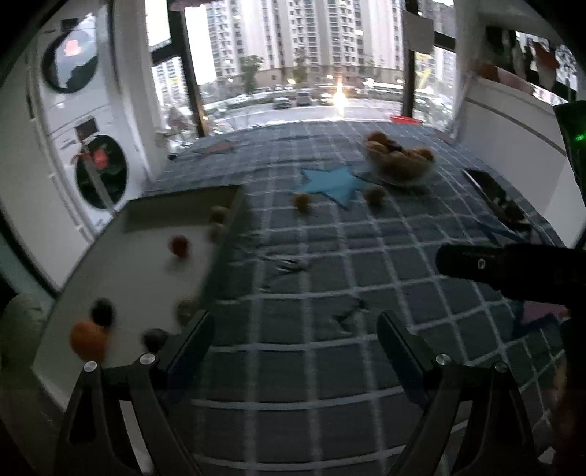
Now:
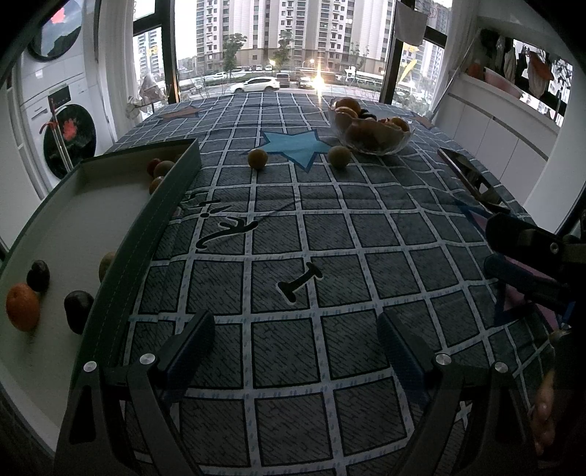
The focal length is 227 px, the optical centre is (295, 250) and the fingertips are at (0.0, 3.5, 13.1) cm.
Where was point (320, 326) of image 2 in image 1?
[367, 349]
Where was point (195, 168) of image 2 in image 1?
[244, 210]
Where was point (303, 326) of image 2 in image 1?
[354, 350]
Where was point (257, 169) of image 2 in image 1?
[302, 211]
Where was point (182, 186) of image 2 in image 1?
[235, 230]
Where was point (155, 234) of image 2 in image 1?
[218, 275]
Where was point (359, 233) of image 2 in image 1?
[396, 268]
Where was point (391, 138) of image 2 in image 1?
[419, 169]
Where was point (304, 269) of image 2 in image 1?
[352, 303]
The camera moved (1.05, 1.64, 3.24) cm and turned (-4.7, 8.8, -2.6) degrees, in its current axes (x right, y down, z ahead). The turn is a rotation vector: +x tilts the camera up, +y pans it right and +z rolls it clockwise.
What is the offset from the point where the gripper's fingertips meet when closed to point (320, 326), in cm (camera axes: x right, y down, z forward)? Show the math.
In image 1: (367, 349)
Lens distortion: too large to triangulate
Estimated depth ≈ 12.1 cm
Right of the camera ≈ 1.4 cm
Down from the camera ≈ 4.2 cm
Offset = (right, down, depth) − fingertips = (1.4, 4.2, 12.1) − (0.0, 3.5, 13.1) = (1.4, 0.7, -1.0) cm
Between the fingers? yes
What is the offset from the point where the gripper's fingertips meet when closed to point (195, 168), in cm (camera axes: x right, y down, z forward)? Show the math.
In image 1: (244, 210)
Lens distortion: too large to triangulate
Estimated depth ≈ 20.8 cm
Right of the camera ≈ -10.3 cm
Down from the camera ≈ -8.5 cm
Offset = (right, down, depth) − fingertips = (-10.3, -8.5, 20.8) − (0.0, 3.5, 13.1) = (-10.3, -12.0, 7.7) cm
Between the fingers? no
